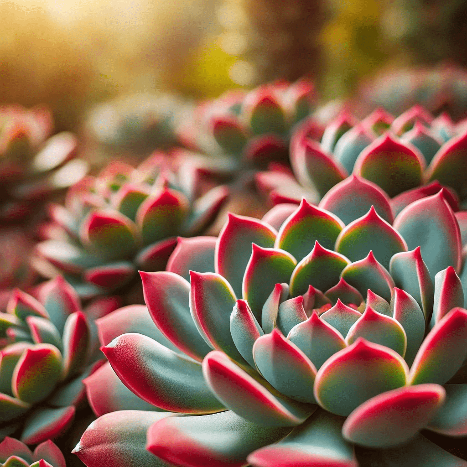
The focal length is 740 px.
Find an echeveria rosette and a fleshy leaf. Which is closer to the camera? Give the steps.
Echeveria rosette: pixel (126, 222), depth ≈ 34.7 cm
Fleshy leaf: pixel (160, 375), depth ≈ 26.0 cm
Compare the depths: 26.0 < 34.7
Closer: fleshy leaf
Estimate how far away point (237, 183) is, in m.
0.431
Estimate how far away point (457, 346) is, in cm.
23.3
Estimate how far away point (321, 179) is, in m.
0.339
